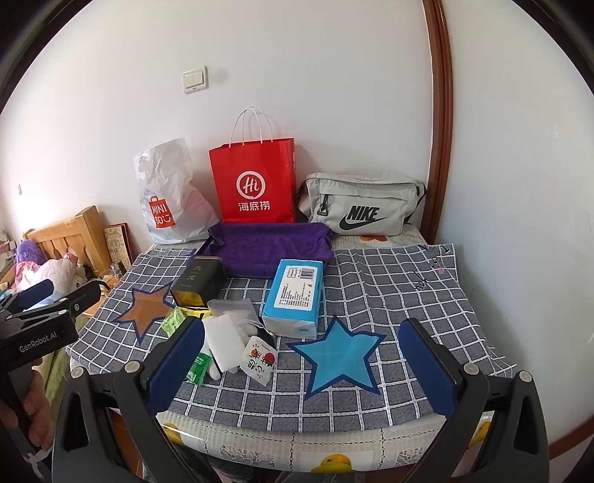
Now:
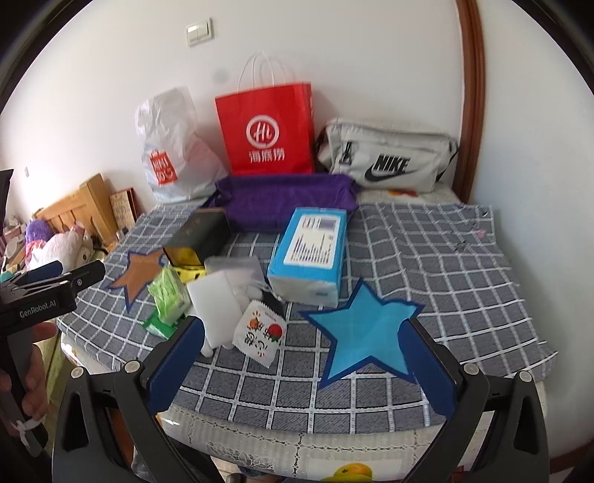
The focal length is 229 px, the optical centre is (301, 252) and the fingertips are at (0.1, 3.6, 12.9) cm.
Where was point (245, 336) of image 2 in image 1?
[248, 362]
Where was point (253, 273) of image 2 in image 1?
[249, 314]
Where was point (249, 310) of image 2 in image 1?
[250, 343]
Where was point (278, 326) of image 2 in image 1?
[272, 354]
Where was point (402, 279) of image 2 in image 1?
[368, 315]
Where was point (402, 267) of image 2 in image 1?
[368, 306]
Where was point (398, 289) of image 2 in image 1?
[364, 324]
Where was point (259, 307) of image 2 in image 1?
[257, 341]
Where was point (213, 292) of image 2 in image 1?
[221, 330]
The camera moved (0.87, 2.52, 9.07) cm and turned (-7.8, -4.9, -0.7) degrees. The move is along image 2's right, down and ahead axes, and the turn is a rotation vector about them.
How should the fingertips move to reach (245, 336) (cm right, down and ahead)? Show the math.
In image 1: (248, 362)
Lens distortion: too large to triangulate
Estimated depth ~ 23.3 cm
Right of the camera ~ -6.2 cm
Down from the camera ~ 9.1 cm
From the fingertips = (right, down, depth) - fingertips = (-6.2, 9.1, 23.3) - (0.1, 3.6, 12.9) = (-6.3, 5.5, 10.4) cm
Would the fingertips close on that exact spot? no
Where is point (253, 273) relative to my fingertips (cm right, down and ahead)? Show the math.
In image 1: (249, 314)
Lens distortion: too large to triangulate
Estimated depth ~ 33.7 cm
Right of the camera ~ -7.3 cm
Down from the camera ~ 3.1 cm
From the fingertips = (right, down, depth) - fingertips = (-7.3, 3.1, 33.7) - (0.1, 3.6, 12.9) = (-7.4, -0.5, 20.8) cm
Would the fingertips close on that exact spot? no
